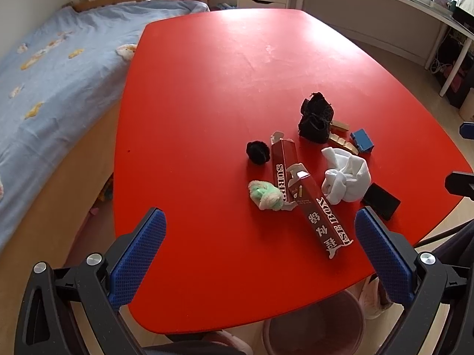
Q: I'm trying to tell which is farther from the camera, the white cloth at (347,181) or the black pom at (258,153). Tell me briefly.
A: The black pom, I'd say.
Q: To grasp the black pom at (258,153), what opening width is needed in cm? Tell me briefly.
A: Just about 2.5 cm.
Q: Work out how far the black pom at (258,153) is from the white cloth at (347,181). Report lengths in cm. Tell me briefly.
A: Around 9.3 cm.
